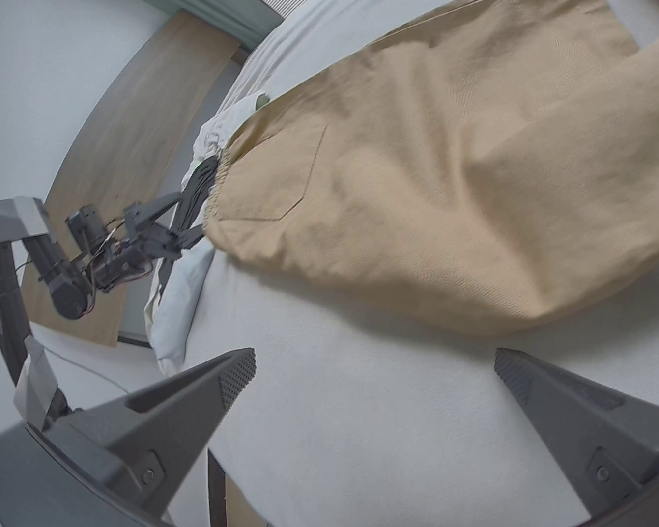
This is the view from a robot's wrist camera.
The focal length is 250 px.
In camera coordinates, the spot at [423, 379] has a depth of 12.0 cm.
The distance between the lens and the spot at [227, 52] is 100.0 cm.
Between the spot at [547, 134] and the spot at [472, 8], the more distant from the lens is the spot at [472, 8].
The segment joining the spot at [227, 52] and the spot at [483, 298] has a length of 151.9 cm.
